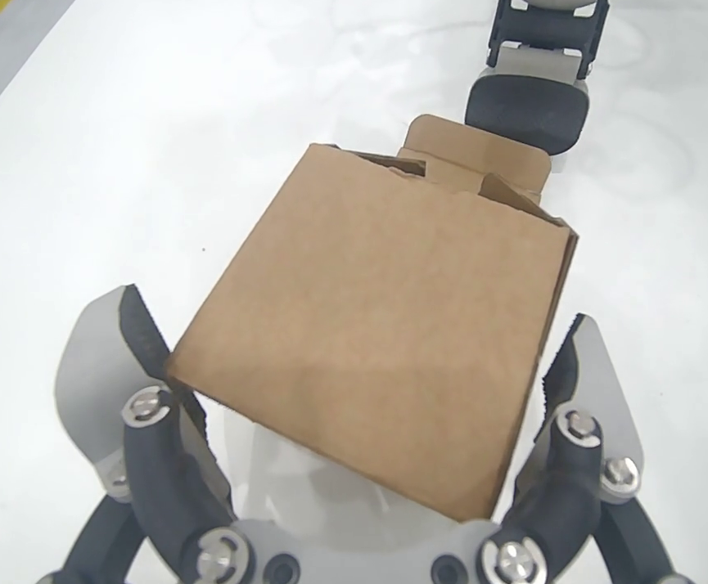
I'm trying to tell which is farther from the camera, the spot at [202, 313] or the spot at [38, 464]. The spot at [38, 464]
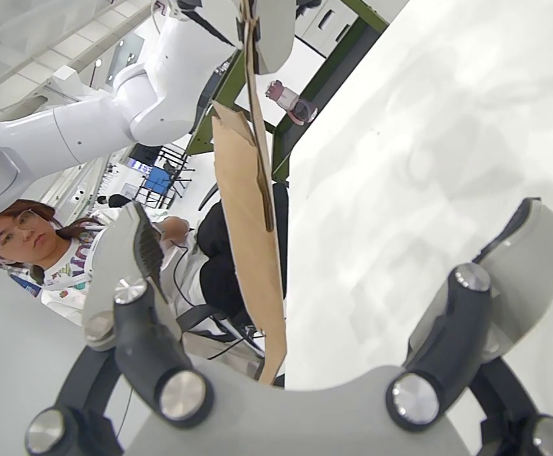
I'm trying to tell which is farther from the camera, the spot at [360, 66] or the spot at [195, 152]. The spot at [195, 152]
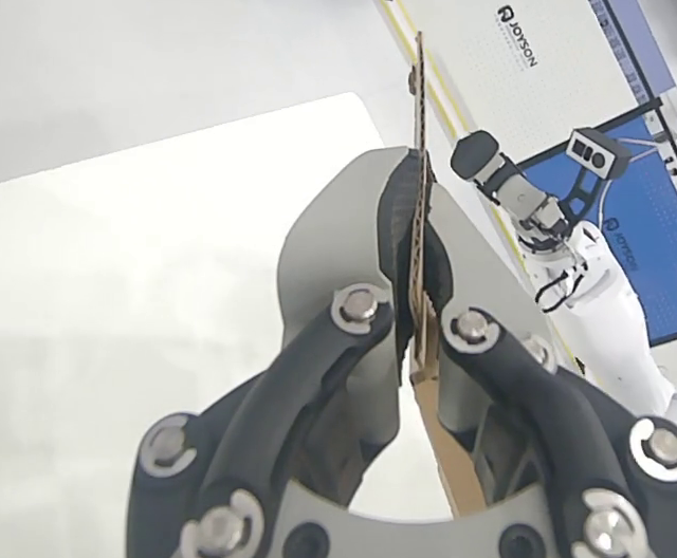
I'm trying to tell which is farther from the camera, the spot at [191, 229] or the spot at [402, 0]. The spot at [402, 0]
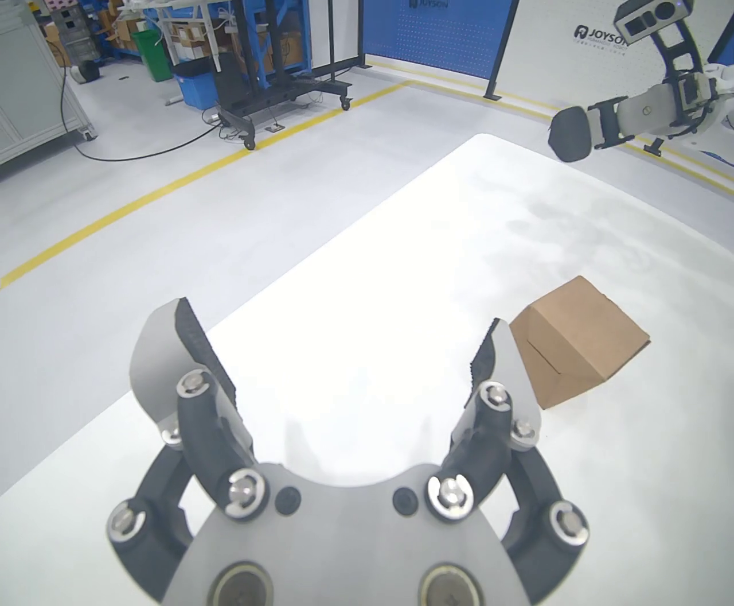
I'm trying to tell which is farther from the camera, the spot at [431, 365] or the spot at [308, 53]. The spot at [308, 53]
